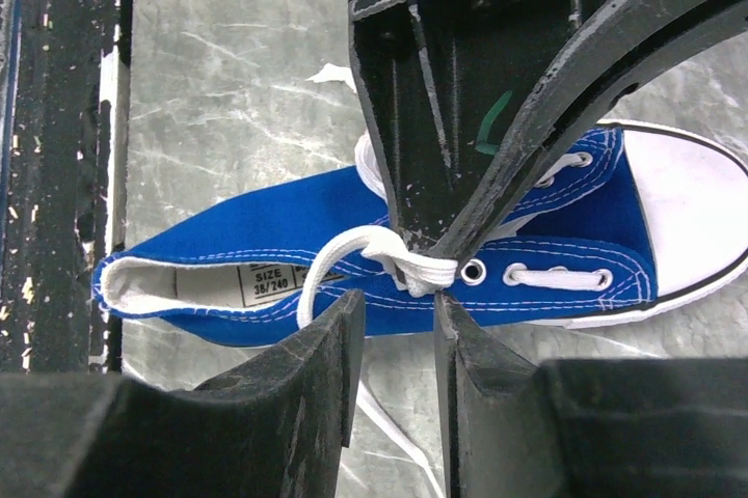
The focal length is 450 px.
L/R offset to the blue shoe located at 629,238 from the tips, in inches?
3.4 inches to the right or so.
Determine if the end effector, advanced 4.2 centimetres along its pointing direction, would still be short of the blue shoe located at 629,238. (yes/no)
no
